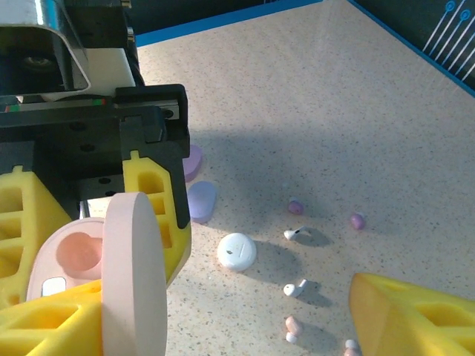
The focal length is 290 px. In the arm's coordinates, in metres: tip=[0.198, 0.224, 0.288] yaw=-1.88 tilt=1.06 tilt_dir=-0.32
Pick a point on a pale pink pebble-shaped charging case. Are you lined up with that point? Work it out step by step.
Pale pink pebble-shaped charging case: pixel (70, 255)
Where the gripper would land if lowered straight down: (241, 352)
Gap right in the picture ≈ -0.066 m
Gap up in the picture ≈ 0.016 m
Picture right, in the arm's axes = (cos(yaw), sin(yaw)) = (cos(-1.88), sin(-1.88)) = (-0.304, -0.953)
Picture up, in the arm's axes = (-sin(yaw), cos(yaw)) = (0.953, -0.304)
Move = gap right × picture right + gap up × picture up = -0.066 × (-0.304, -0.953) + 0.016 × (0.953, -0.304) = (0.035, 0.058) m
Target = tip + move = (0.198, 0.224) + (0.035, 0.058) = (0.233, 0.282) m
Distance to move = √(0.035² + 0.058²) = 0.068 m
Lined up (within 0.02 m)? 0.068 ≥ 0.02, so no
